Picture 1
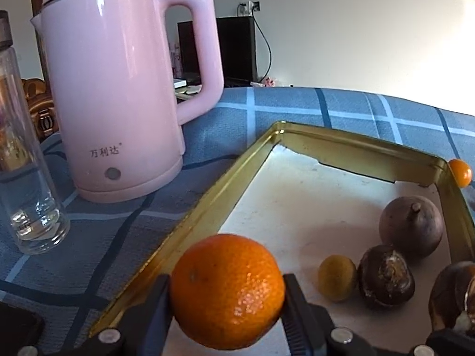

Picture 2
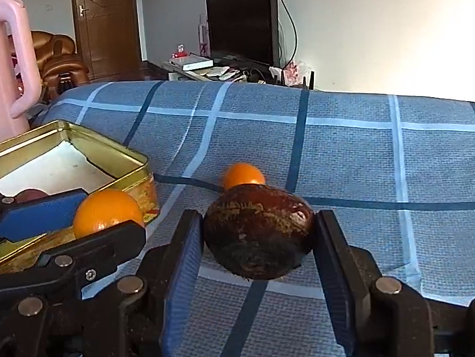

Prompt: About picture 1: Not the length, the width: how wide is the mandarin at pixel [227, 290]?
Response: 4 cm

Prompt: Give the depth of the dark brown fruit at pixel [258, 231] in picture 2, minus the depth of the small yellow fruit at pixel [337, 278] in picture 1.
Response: -5 cm

